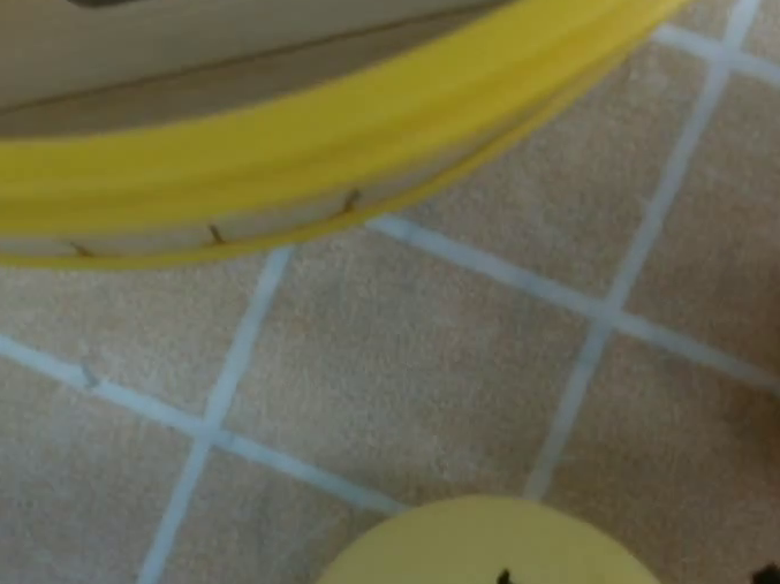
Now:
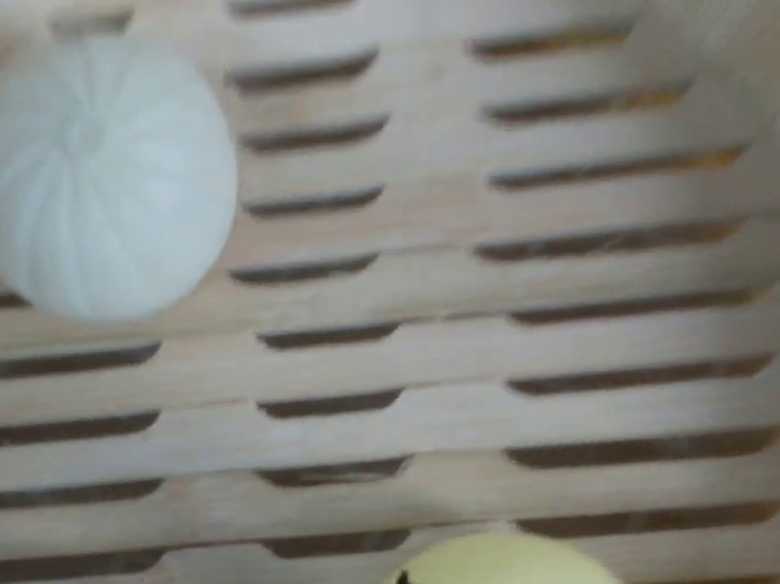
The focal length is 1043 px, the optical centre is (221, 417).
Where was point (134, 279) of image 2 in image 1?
out of view
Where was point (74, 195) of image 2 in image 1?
out of view
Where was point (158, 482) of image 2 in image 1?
out of view
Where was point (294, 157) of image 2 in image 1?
out of view
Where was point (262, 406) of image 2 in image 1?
out of view
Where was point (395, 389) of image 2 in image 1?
out of view
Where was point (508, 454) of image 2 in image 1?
out of view
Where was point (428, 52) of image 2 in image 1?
out of view
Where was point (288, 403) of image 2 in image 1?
out of view
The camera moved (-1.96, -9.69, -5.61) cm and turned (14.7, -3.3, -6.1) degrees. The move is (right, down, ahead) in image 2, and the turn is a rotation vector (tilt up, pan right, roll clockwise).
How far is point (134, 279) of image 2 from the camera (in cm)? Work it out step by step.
In image 1: out of view, so can't triangulate
Depth by eye ≈ 19.3 cm
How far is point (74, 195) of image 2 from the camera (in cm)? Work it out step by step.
In image 1: out of view, so can't triangulate
Depth by eye ≈ 18.8 cm
